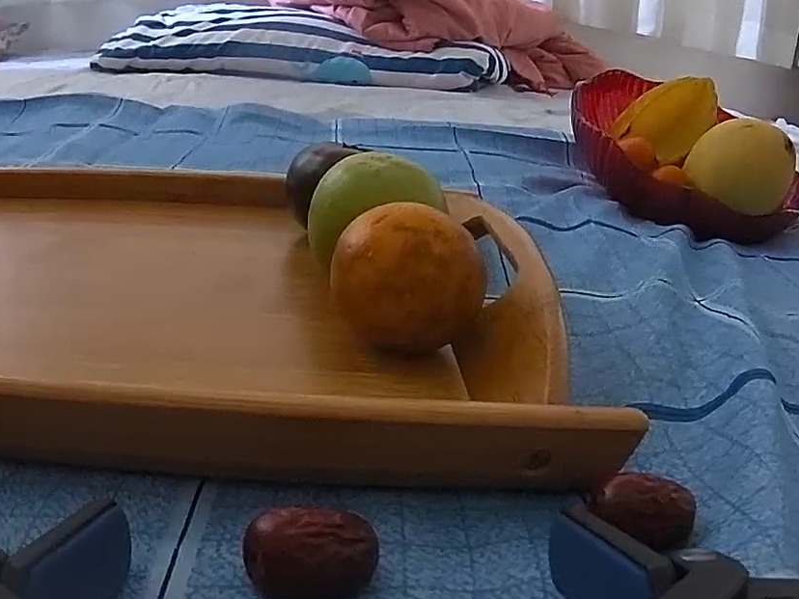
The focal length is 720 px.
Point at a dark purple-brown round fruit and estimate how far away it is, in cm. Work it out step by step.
Position in the image: (304, 556)
Opposite edges: (243, 556), (377, 556)
Span in pixels = 377 - 243 = 134 px
Actual span ≈ 2.9 cm
Distance = focal length · actual span / span in pixels = 720 · 2.9 / 134 = 15.6 cm
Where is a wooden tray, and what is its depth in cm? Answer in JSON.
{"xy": [133, 320], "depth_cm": 26.4}
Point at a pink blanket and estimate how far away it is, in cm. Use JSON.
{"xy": [400, 3], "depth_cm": 111.6}
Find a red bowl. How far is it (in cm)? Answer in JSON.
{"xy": [599, 98], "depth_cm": 58.2}
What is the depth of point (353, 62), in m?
1.102
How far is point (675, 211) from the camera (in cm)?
47.9
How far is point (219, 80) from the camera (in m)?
1.060
